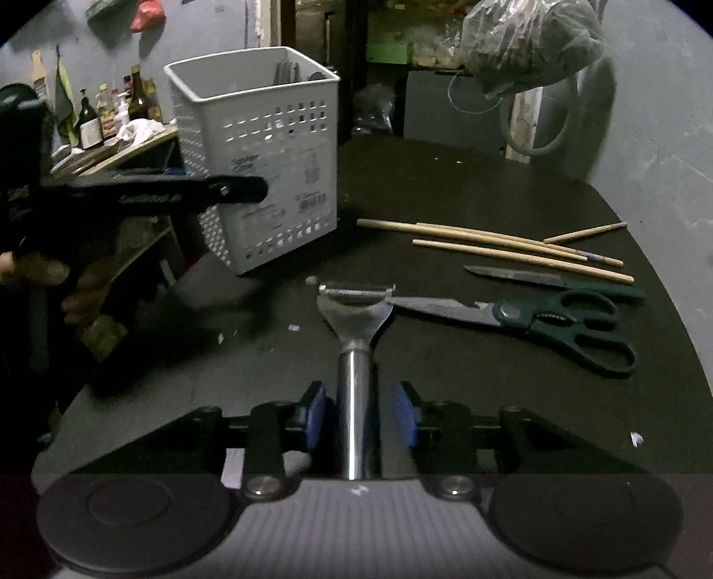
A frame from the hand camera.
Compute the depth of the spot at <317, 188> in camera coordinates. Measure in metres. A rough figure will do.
The depth is 0.26 m.
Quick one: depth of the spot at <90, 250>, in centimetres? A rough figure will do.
It's about 15 cm away.
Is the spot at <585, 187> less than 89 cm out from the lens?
yes
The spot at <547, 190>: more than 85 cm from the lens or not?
no
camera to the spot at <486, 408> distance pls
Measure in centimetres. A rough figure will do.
The spot at <486, 408> sits about 17 cm away.
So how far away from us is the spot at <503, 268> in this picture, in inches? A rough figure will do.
That's 11 in.
